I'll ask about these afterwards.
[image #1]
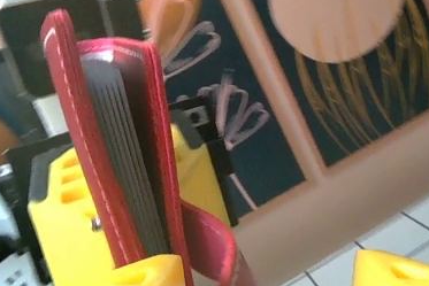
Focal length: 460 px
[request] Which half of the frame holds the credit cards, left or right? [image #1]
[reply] left
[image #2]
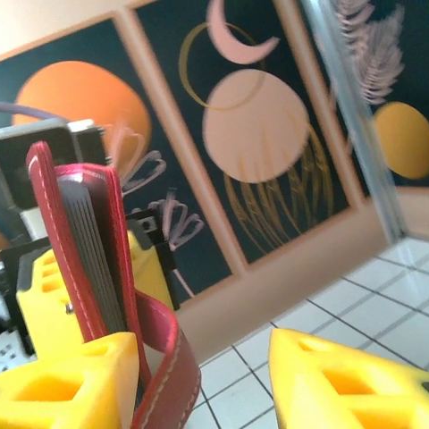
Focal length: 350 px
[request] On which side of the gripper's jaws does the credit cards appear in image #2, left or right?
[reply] left
